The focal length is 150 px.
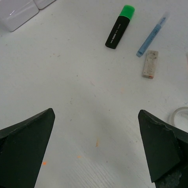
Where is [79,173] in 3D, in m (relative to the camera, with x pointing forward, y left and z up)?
(0.248, 0.023, -0.130)

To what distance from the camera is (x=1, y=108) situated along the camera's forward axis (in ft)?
1.050

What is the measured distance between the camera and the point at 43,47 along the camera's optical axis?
35.4 centimetres

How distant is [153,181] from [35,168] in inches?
3.35

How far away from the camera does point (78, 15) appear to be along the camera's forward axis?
1.209 ft

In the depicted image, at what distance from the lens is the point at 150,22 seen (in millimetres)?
323

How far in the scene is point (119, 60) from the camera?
30.5 centimetres

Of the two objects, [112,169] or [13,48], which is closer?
[112,169]

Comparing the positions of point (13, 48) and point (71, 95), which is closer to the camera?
point (71, 95)

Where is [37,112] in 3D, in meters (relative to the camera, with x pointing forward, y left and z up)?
(0.301, 0.110, -0.037)

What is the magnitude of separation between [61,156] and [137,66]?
8.43 inches

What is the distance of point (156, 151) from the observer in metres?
0.100

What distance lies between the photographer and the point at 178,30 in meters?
0.303

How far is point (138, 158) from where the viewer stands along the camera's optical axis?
23.8cm

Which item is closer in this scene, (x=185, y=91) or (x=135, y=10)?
(x=185, y=91)

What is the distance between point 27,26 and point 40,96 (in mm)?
197

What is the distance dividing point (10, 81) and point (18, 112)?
77 millimetres
